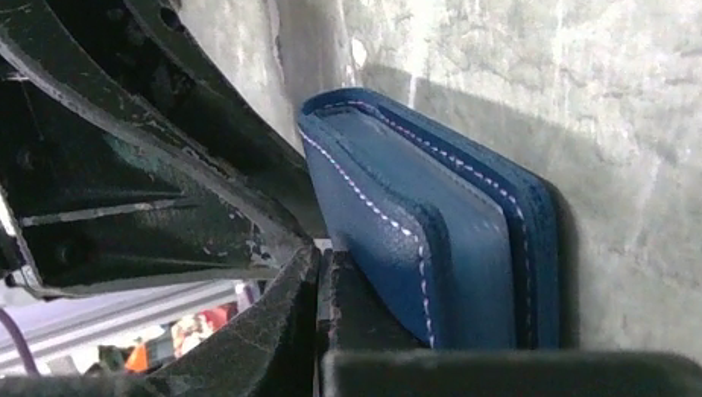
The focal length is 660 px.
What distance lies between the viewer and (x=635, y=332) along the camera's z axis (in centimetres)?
7.8

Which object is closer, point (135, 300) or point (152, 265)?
point (152, 265)

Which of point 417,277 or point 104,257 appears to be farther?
point 104,257

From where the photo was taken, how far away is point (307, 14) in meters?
0.174

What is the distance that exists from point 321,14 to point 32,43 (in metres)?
0.070

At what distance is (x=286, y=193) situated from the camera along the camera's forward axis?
18.6cm

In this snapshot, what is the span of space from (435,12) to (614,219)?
46 mm

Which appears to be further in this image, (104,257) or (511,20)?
(104,257)

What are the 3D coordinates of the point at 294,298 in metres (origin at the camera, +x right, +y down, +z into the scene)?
(-0.009, 0.016, 0.109)

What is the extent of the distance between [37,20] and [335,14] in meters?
0.074

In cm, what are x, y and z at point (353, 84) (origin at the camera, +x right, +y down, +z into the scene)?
(0.1, -2.7, 15.4)

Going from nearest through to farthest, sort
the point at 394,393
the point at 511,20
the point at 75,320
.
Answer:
1. the point at 394,393
2. the point at 511,20
3. the point at 75,320

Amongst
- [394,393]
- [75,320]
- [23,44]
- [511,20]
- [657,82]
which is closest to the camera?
[394,393]

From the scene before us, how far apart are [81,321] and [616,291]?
67.7 centimetres

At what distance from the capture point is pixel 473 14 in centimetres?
9.3

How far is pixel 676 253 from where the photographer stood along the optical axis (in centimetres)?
6.8

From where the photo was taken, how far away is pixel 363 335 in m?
0.091

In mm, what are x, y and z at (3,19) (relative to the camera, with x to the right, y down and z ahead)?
(-82, -42, 154)

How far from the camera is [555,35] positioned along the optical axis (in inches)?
3.02

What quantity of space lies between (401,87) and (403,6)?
0.055ft

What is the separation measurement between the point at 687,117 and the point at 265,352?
0.056m

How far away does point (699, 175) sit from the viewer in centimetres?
6.2

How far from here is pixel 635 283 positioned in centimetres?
7.5
